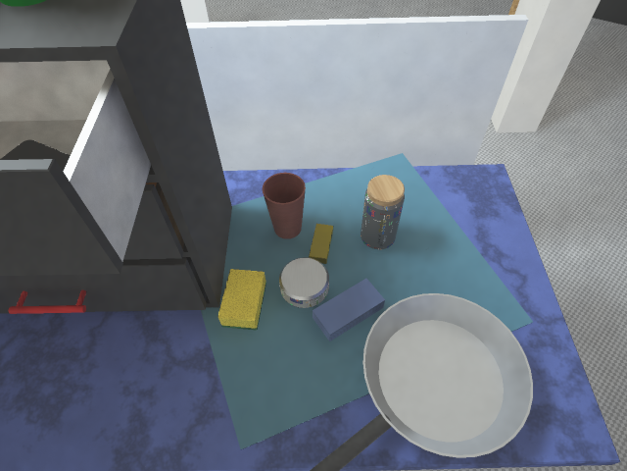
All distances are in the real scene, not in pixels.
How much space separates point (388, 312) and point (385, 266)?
0.397ft

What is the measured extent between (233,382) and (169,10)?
20.24 inches

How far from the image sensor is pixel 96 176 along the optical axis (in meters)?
0.379

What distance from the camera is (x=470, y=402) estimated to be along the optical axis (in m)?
0.648

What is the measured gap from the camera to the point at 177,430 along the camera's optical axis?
63.8 cm

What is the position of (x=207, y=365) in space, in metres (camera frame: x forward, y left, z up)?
(0.695, 0.167, -0.204)

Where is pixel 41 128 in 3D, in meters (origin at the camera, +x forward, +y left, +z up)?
(0.543, 0.334, 0.132)

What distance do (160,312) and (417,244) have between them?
0.474 meters

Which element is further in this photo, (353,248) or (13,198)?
(353,248)

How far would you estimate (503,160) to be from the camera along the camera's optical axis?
1859 millimetres

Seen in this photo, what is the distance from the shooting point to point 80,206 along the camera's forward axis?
1.144 feet

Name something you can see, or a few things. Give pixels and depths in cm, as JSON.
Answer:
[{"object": "cup", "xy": [288, 212], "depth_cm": 76.0}, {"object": "can", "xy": [304, 282], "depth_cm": 73.9}, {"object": "sponge", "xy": [242, 299], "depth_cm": 71.9}, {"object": "block", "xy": [321, 242], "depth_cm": 80.7}]

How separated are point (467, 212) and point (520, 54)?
3.874 feet

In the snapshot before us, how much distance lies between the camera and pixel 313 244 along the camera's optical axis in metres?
0.805

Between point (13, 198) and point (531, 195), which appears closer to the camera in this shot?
point (13, 198)

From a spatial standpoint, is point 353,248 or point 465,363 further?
point 353,248

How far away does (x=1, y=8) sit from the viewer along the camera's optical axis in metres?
0.416

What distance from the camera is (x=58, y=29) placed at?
39.1cm
